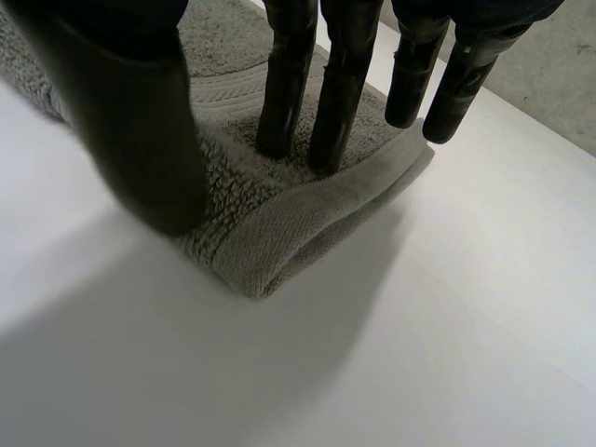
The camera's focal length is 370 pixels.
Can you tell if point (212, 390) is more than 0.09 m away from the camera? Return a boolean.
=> true
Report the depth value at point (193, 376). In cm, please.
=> about 16.2 cm
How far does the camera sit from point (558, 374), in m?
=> about 0.238 m
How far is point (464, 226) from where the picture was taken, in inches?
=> about 11.2 in
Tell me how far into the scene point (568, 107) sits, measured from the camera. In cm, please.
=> about 55.0 cm
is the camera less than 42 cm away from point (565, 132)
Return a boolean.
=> false
